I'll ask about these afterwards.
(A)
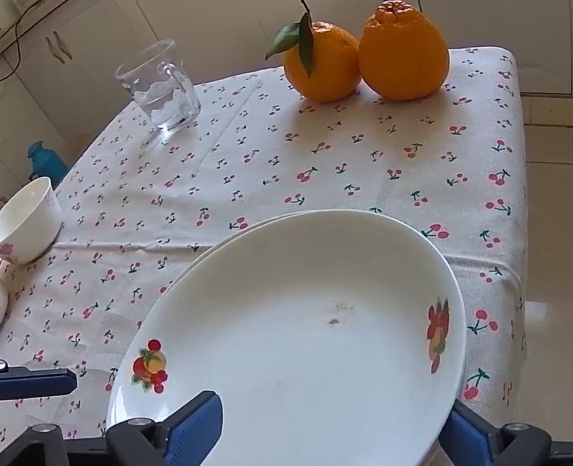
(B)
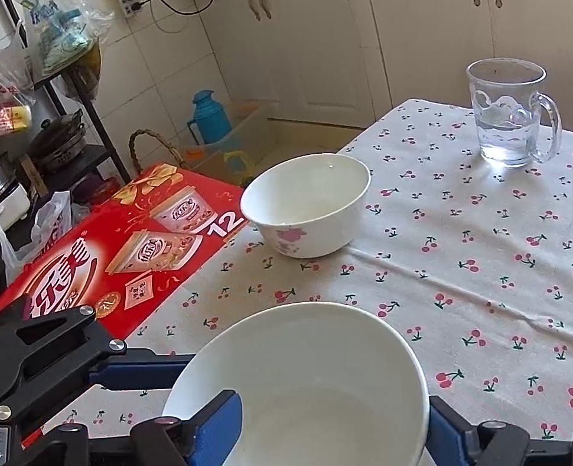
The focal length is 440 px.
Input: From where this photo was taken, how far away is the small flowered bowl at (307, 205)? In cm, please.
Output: 41.6 centimeters
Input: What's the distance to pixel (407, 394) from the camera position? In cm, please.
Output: 13.4 centimeters
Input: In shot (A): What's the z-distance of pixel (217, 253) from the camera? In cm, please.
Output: 23.1 centimeters
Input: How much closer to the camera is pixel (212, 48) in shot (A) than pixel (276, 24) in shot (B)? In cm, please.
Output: 19.7 centimeters
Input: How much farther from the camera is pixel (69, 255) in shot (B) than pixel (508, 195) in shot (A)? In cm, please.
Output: 32.4 centimeters
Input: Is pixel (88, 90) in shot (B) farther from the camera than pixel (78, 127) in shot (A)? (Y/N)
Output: N
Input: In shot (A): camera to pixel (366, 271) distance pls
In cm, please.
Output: 19.9 centimeters
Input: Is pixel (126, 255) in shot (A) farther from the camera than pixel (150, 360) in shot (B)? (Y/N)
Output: Y
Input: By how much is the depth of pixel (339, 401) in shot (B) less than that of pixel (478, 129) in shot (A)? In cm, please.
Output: 15.2 centimeters
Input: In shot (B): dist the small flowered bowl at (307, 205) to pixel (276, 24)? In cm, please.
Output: 131.2 centimeters
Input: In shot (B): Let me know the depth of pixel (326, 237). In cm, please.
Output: 34.3 centimeters
